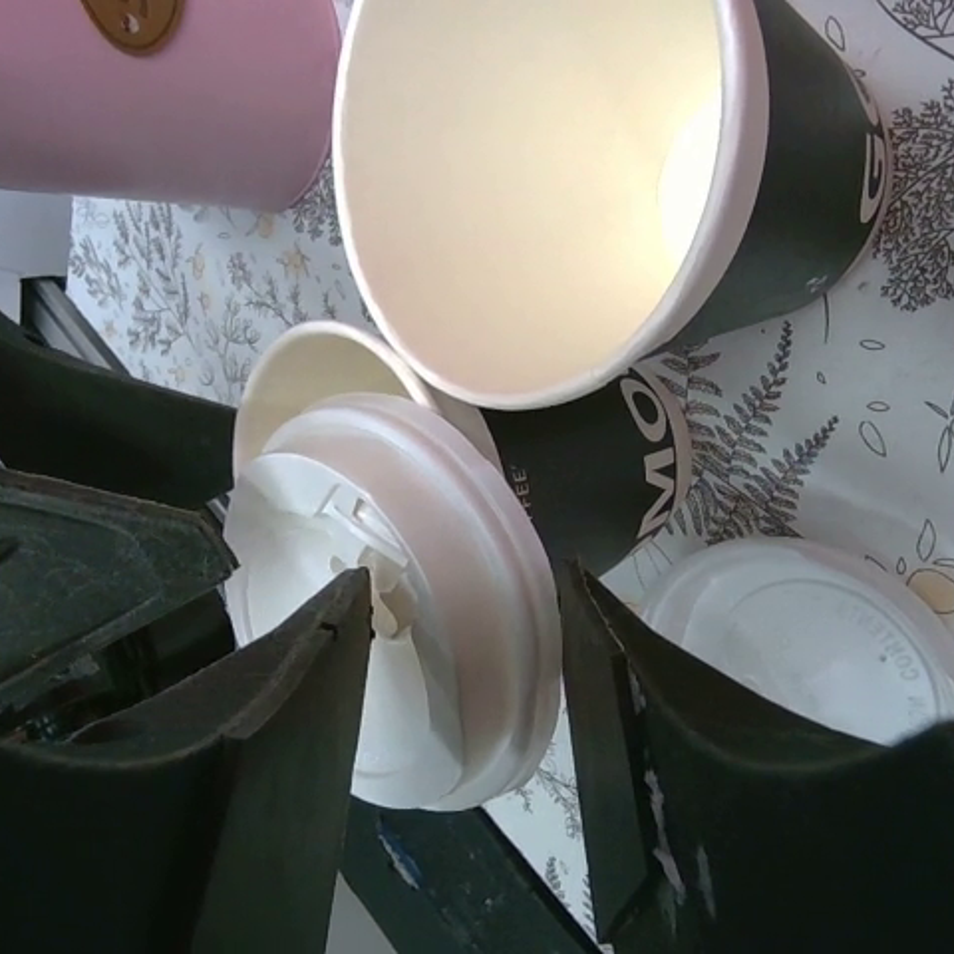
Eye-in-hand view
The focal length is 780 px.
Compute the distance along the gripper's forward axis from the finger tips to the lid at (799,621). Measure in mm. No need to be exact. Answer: 25 mm
